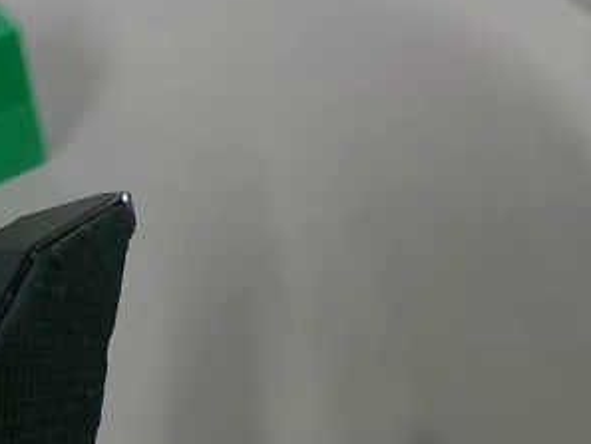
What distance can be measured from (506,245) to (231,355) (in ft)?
0.217

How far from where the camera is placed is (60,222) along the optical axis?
0.088m

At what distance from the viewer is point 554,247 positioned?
0.175 m

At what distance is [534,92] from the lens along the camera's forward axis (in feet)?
0.712

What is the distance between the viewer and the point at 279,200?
183mm

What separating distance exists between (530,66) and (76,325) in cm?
17.8

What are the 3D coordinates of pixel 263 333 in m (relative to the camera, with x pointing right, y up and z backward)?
(-0.006, -0.022, -0.157)

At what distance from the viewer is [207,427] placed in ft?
0.468

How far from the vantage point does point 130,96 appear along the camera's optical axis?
0.681ft

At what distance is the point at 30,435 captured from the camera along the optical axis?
2.85 inches

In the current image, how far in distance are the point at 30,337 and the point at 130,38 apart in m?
0.167

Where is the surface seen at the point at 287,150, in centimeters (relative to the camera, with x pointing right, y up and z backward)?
(-0.2, 1.8, -19.5)

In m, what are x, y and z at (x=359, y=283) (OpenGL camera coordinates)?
(0.014, -0.013, -0.166)

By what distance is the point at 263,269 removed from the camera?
16.8 cm

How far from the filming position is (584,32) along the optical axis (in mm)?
240
